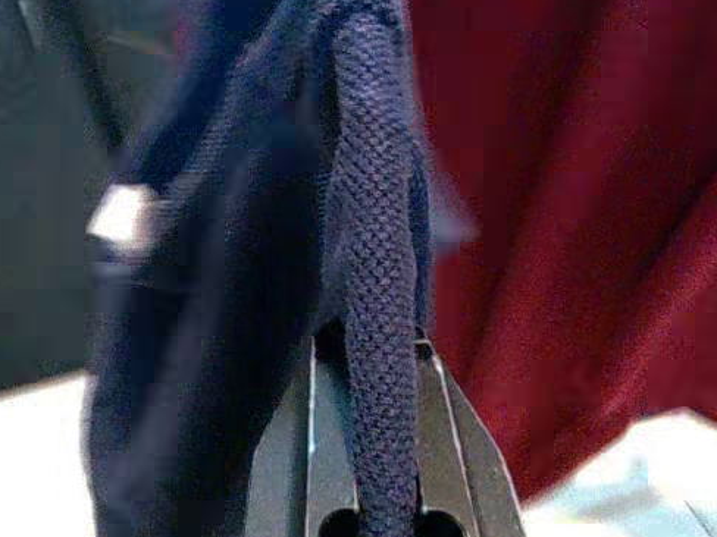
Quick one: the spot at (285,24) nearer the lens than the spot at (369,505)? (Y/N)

N

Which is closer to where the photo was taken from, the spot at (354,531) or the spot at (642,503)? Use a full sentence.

For the spot at (354,531) versus the spot at (642,503), closer to the camera is the spot at (354,531).

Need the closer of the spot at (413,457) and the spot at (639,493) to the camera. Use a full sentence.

Of the spot at (413,457) and the spot at (639,493), nearest the camera position is the spot at (413,457).

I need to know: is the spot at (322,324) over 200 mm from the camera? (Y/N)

N

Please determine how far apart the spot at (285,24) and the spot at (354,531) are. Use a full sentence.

The actual distance between the spot at (285,24) and the spot at (354,531) is close to 72 mm.

